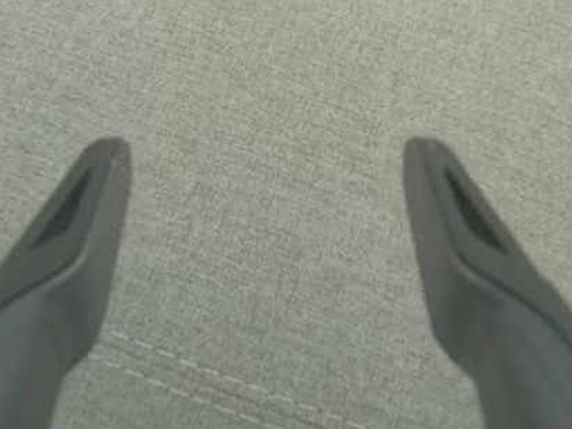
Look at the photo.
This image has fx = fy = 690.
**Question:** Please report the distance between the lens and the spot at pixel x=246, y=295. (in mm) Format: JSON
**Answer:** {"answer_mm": 193}

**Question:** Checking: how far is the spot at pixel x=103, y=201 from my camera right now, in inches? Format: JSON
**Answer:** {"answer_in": 4}

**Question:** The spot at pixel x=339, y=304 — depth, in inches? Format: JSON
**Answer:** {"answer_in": 8}

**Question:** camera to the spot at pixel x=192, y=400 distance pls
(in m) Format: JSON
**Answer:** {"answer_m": 0.19}

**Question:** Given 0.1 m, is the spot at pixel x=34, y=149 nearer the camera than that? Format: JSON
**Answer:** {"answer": false}

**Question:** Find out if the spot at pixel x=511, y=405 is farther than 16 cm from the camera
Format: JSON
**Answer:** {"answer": false}

